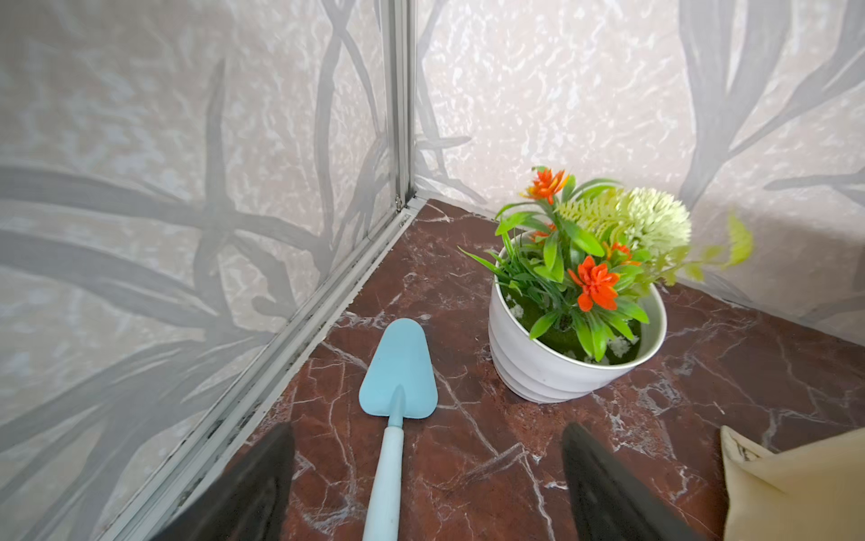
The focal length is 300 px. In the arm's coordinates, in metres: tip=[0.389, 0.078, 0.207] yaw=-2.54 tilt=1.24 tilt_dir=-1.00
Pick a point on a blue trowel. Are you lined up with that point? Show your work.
Blue trowel: pixel (398, 374)
Where the gripper would land if lowered vertically: (411, 524)
Offset right in the picture ≈ -0.018 m
Offset up in the picture ≈ 0.107 m
Picture right, in the arm's axes = (cos(yaw), sin(yaw)) = (cos(-2.54), sin(-2.54)) = (-0.824, -0.566)
Picture up, in the arm's axes = (-sin(yaw), cos(yaw)) = (0.566, -0.824)
Move = offset right * picture right + offset up * picture up = -0.018 * (-0.824, -0.566) + 0.107 * (0.566, -0.824) = (0.075, -0.078) m
New position = tip + move = (0.389, 0.078) + (0.075, -0.078) = (0.464, 0.000) m
Distance to move = sqrt(0.075^2 + (-0.078)^2) = 0.108 m
Lined up (within 0.02 m)? 0.108 >= 0.02, so no
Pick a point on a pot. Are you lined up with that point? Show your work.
Pot: pixel (552, 369)
Where the gripper would land if lowered vertically: (411, 524)
Offset right in the picture ≈ 0.093 m
Offset up in the picture ≈ 0.071 m
Picture right, in the arm's axes = (cos(yaw), sin(yaw)) = (cos(-2.54), sin(-2.54)) = (-0.824, -0.566)
Picture up, in the arm's axes = (-sin(yaw), cos(yaw)) = (0.566, -0.824)
Move = offset right * picture right + offset up * picture up = 0.093 * (-0.824, -0.566) + 0.071 * (0.566, -0.824) = (-0.036, -0.111) m
New position = tip + move = (0.389, 0.078) + (-0.036, -0.111) = (0.353, -0.033) m
Distance to move = sqrt((-0.036)^2 + (-0.111)^2) = 0.117 m
Lined up (within 0.02 m)? 0.117 >= 0.02, so no
